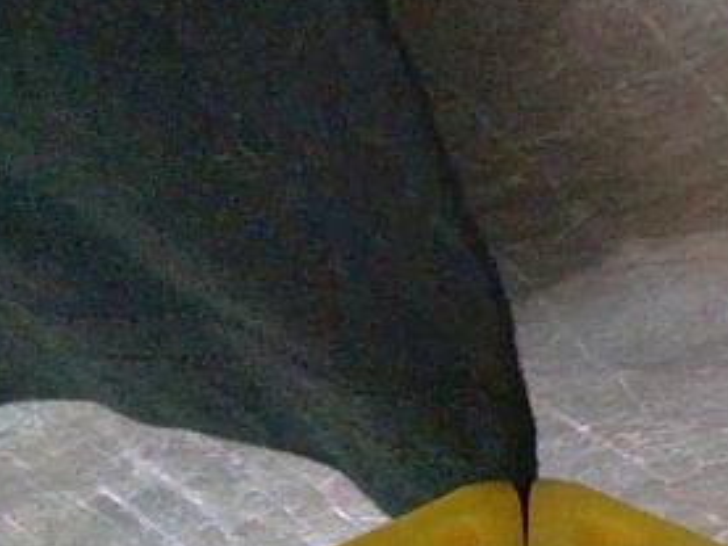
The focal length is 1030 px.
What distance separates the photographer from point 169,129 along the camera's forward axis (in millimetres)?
109

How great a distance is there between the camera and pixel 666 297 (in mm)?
103

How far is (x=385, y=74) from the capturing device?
3.84 inches

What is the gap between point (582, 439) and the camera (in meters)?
0.12

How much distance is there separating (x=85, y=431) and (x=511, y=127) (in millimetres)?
91

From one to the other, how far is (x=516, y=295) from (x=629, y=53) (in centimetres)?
3.3

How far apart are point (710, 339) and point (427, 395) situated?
0.03 m

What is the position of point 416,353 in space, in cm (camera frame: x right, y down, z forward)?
(0.6, 0.9, 11.8)

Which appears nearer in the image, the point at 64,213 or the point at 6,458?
the point at 64,213

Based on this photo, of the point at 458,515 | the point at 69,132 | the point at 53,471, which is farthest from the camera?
the point at 53,471

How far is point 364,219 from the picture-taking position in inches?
4.31

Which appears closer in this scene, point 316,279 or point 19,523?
point 316,279

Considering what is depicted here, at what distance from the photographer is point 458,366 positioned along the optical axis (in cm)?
11.7

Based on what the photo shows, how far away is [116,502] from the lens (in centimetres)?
17.1

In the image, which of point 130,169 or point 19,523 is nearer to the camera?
point 130,169

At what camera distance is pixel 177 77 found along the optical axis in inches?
4.13

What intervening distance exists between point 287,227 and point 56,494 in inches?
3.31

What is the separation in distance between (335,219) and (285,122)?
0.039 feet

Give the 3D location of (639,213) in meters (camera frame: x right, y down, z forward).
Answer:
(0.027, -0.006, 0.097)

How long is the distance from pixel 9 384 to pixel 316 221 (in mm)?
68

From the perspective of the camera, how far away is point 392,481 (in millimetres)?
136

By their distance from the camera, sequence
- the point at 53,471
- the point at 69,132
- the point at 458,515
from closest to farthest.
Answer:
the point at 458,515 < the point at 69,132 < the point at 53,471

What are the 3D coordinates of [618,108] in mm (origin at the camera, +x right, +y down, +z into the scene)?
(23, -15, 90)
